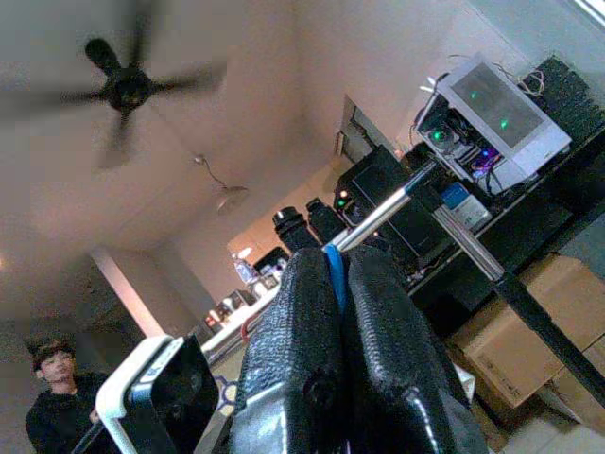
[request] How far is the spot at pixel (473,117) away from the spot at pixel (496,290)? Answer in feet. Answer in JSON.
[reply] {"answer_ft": 2.9}
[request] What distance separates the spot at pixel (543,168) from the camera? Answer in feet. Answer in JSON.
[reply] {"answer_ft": 3.9}
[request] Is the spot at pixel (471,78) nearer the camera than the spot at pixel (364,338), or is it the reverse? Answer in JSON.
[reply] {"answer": "spot at pixel (364,338)"}
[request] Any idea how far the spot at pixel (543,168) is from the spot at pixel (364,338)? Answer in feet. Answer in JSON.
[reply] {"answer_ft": 4.5}
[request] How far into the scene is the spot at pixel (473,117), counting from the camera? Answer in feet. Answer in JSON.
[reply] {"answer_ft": 4.0}
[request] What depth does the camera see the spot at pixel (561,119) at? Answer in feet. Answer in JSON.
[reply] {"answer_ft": 4.0}
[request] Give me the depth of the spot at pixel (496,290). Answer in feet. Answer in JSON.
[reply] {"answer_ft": 1.6}
